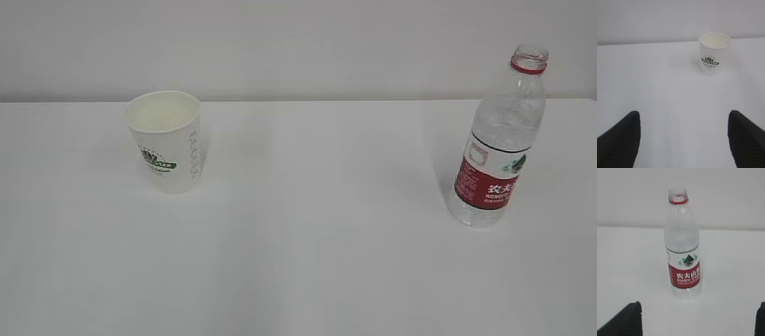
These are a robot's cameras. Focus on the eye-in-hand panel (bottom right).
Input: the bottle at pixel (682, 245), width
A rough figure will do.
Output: 0.06 m
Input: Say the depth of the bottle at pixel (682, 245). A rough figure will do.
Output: 0.42 m
